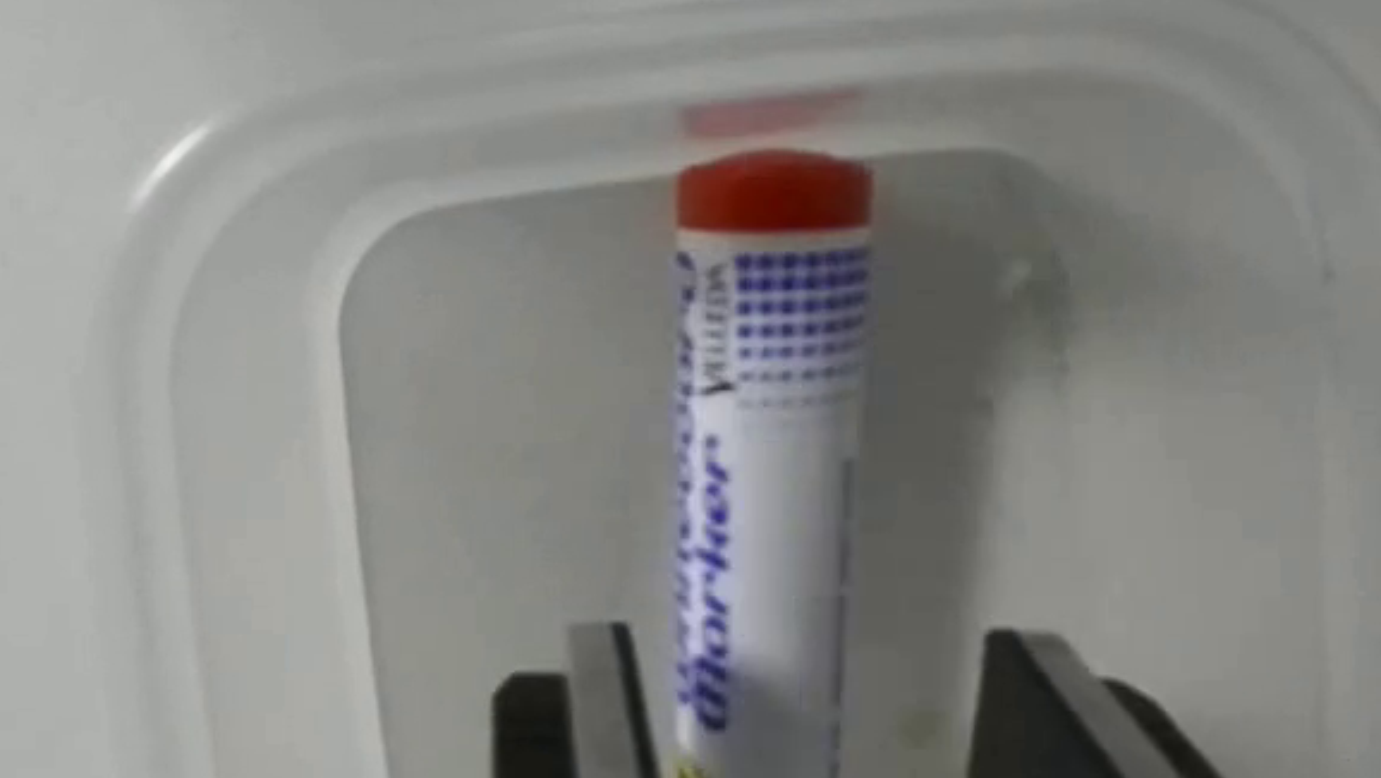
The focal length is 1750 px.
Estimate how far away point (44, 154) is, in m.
0.198
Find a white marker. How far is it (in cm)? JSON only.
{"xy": [771, 465], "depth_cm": 17.3}
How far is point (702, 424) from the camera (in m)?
0.175
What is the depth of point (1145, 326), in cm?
19.8
